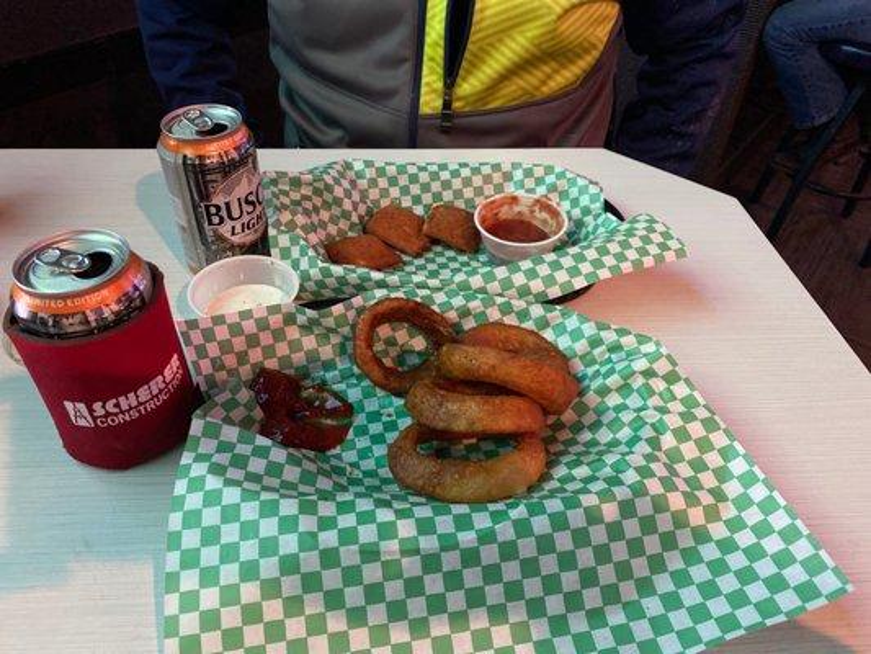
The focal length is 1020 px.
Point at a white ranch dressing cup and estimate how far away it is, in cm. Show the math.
Location: (242, 285)
Opposite edges: (188, 293), (298, 277)
Size in pixels = √((298 - 188)² + (293 - 277)²) = 111 px
Real size ≈ 7.5 cm
Distance = focal length · real size / size in pixels = 1020 · 7.5 / 111 = 68.9 cm
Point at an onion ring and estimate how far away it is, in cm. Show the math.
Location: (464, 471)
Opposite edges: (388, 463), (543, 471)
Size in pixels = √((543 - 388)² + (471 - 463)²) = 155 px
Real size ≈ 8.9 cm
Distance = focal length · real size / size in pixels = 1020 · 8.9 / 155 = 58.6 cm
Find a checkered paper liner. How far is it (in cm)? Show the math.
Location: (443, 265)
Opposite edges: (270, 216), (682, 242)
Size in pixels = √((682 - 270)² + (242 - 216)²) = 413 px
Real size ≈ 30.6 cm
Distance = focal length · real size / size in pixels = 1020 · 30.6 / 413 = 75.6 cm
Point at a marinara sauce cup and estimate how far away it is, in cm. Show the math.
Location: (520, 211)
Opposite edges: (476, 224), (567, 224)
Size in pixels = 567 - 476 = 91 px
Real size ≈ 6.8 cm
Distance = focal length · real size / size in pixels = 1020 · 6.8 / 91 = 76.2 cm
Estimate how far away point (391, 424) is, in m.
0.64
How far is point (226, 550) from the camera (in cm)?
53.3
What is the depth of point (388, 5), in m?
0.85
